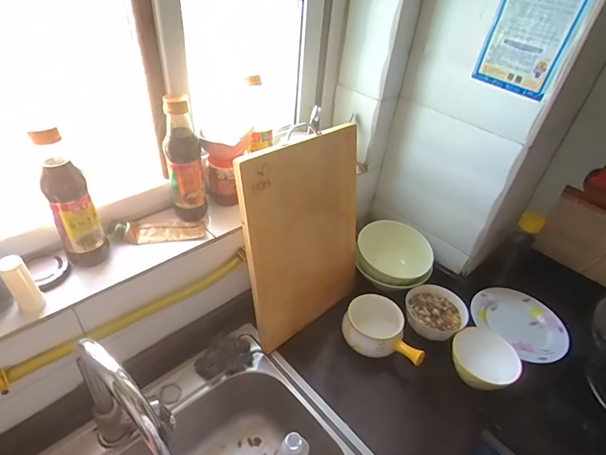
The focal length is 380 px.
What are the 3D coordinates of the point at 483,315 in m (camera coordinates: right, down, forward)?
(0.470, 0.229, 0.986)

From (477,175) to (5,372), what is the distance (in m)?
0.97

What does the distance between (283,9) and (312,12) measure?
6.9cm

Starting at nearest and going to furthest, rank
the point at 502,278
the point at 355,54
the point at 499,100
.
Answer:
the point at 499,100 < the point at 355,54 < the point at 502,278

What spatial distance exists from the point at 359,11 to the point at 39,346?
99.4cm

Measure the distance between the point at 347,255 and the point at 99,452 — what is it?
623 mm

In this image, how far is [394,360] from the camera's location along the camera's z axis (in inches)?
33.62

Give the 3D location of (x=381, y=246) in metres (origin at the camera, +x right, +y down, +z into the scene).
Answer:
(0.223, 0.053, 1.070)

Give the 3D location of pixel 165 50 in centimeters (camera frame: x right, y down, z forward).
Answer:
(-22.6, -29.1, 62.1)

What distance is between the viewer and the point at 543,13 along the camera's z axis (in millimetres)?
687

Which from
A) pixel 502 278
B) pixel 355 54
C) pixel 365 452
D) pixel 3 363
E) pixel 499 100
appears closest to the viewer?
pixel 3 363

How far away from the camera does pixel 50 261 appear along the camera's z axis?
0.63 meters

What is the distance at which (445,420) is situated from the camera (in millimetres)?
795

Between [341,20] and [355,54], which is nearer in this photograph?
[341,20]

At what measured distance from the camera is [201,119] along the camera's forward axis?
1.03 meters

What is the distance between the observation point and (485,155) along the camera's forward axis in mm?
848

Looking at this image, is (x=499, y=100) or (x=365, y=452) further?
(x=499, y=100)

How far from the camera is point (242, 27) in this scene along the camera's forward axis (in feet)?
2.90

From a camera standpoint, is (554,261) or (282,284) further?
(554,261)

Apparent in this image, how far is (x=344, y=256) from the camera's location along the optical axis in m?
0.91

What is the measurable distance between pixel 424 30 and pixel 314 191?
0.46 metres

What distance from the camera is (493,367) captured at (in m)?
0.83

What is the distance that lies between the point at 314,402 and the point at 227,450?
26.3 cm
